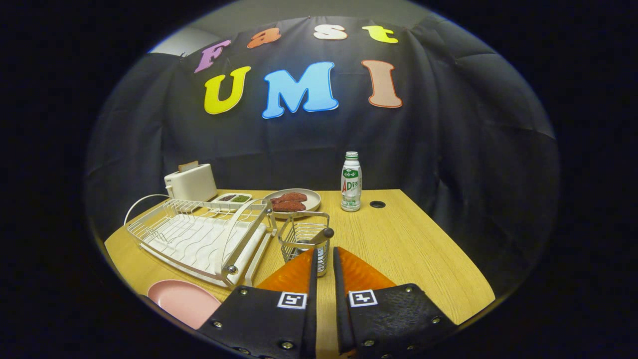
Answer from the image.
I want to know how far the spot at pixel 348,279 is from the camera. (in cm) Around 9.0 cm.
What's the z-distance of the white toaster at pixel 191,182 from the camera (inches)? It's roughly 18.1 in from the lens.
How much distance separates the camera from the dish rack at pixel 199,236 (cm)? Looks like 31.2 cm.
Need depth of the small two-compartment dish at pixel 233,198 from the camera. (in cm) 57.6 cm from the camera.
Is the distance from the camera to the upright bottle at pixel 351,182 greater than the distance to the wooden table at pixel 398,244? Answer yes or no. Yes.
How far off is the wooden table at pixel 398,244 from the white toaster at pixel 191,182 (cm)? I get 68.5 cm.
